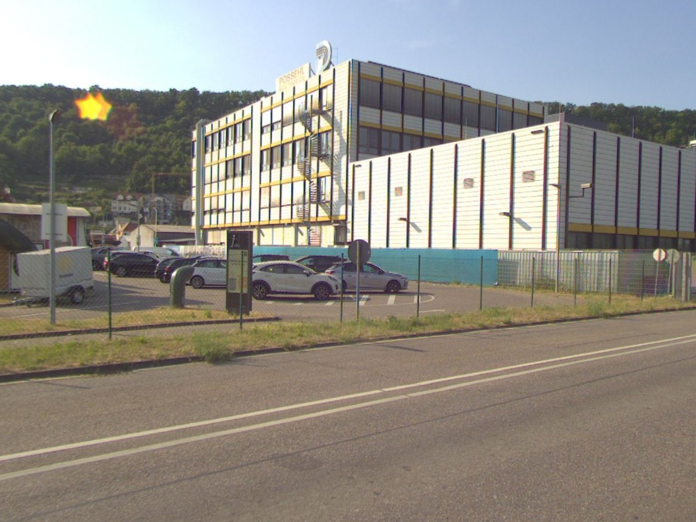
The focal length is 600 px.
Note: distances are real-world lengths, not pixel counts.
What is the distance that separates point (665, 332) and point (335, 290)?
1379 centimetres

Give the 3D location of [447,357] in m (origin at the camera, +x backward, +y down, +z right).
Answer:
(-9.55, 1.47, 1.59)

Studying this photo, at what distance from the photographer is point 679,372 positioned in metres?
8.35

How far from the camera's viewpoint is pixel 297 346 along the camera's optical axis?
10.4 meters

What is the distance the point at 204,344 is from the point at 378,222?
129 feet

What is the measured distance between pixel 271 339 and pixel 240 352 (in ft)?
3.31

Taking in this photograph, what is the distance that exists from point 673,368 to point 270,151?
58795 mm

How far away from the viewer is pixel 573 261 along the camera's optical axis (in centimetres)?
2875

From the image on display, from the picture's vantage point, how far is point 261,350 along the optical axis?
393 inches

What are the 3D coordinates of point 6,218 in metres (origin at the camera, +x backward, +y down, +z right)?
(-22.78, -1.55, -12.90)

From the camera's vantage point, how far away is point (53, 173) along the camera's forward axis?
46.6 ft

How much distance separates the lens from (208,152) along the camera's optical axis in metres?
80.0

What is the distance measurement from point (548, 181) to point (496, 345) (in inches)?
1030

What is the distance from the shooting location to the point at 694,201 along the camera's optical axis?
42355mm

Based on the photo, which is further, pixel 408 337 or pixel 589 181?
pixel 589 181

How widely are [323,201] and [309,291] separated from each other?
103ft

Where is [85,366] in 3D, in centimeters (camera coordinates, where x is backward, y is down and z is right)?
(-820, 138, -357)

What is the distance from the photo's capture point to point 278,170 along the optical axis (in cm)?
6324

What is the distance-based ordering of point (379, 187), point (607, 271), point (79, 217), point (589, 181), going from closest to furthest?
1. point (79, 217)
2. point (607, 271)
3. point (589, 181)
4. point (379, 187)

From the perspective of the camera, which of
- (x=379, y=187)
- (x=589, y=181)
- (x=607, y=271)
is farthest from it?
(x=379, y=187)

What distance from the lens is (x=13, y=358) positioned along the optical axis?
8.18 metres

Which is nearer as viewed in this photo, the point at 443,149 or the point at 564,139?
the point at 564,139

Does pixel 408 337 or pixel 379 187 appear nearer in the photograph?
pixel 408 337
